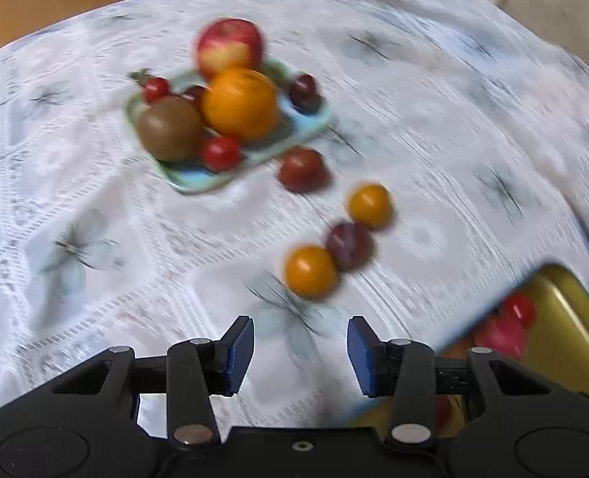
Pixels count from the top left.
does the spot at pixel 323,386 sit closer to the lens than the kiwi at 170,128 does Answer: Yes.
what depth is the spot at pixel 391,333 at
Answer in cm. Roughly is fine. Answer in a sentence. Answer: That's 26cm.
checking depth order, the apple at 229,46 or the purple plum at 348,245 nearer the camera? Answer in a sentence. Answer: The purple plum is in front.
Distance of the small pale-green dish at 201,181 from the lens? Answer in cm. Roughly is fine. Answer in a sentence. Answer: It's roughly 31cm from the lens.
I'm trying to tell which is farther from the camera, the spot at pixel 576,12 or the spot at pixel 531,290. Tell me briefly. Answer: Probably the spot at pixel 576,12.
Is the spot at pixel 175,374 in front of the spot at pixel 134,190, as seen from the camera? Answer: Yes.
Is the orange-yellow tomato at 370,206 more than 49cm from where the picture was taken? Answer: No.
Please identify which of the dark red plum at 301,170 and the spot at pixel 337,339 is nearest the camera. Answer in a sentence. Answer: The spot at pixel 337,339 is closest.
